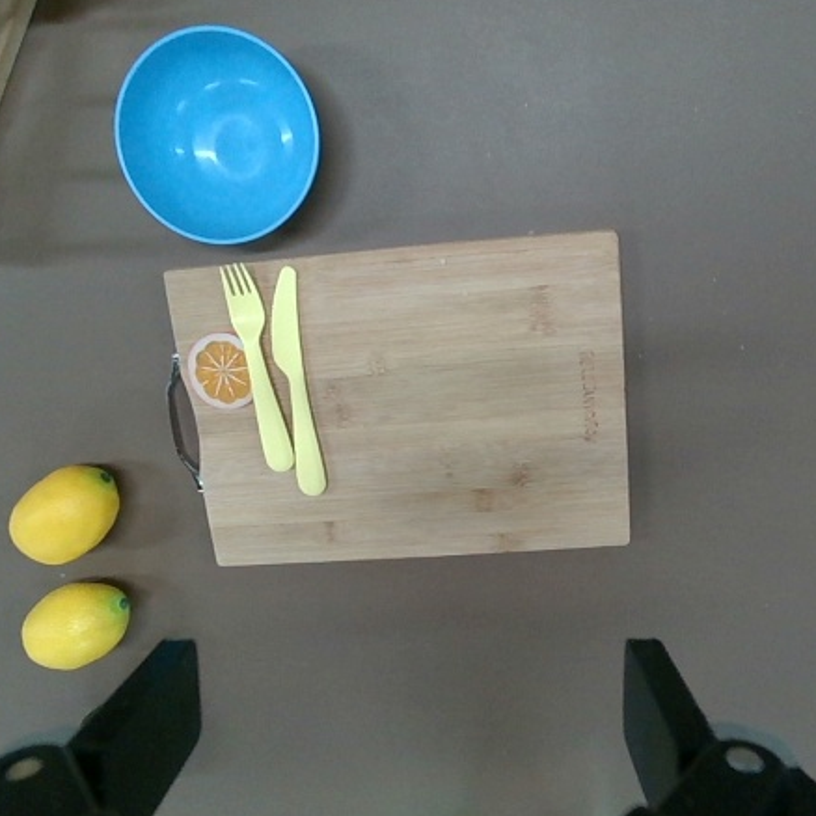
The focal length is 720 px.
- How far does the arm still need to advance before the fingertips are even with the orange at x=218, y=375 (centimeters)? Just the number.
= 38.2
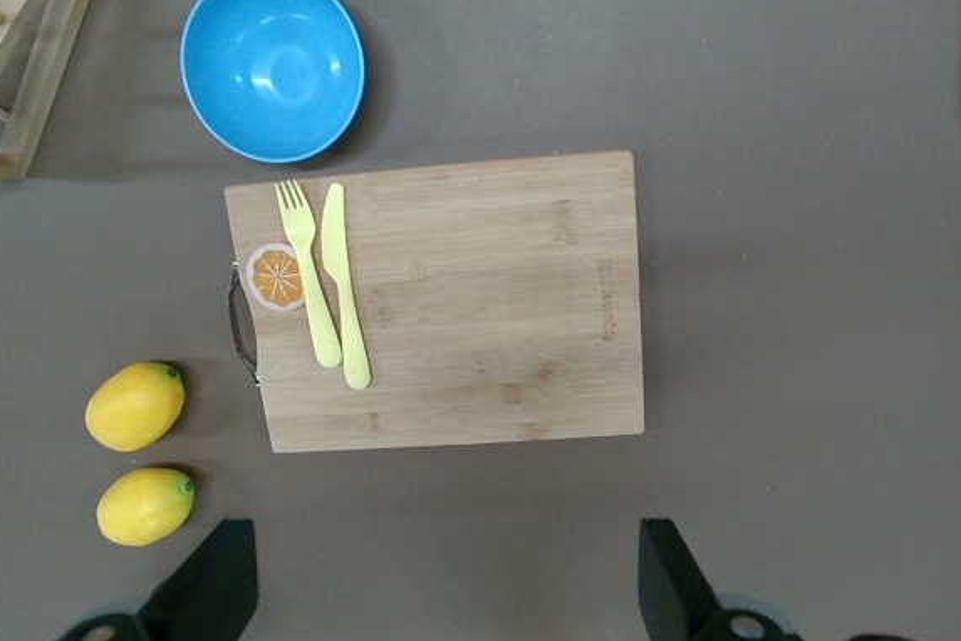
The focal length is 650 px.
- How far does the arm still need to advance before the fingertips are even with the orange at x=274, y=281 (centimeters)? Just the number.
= 38.1
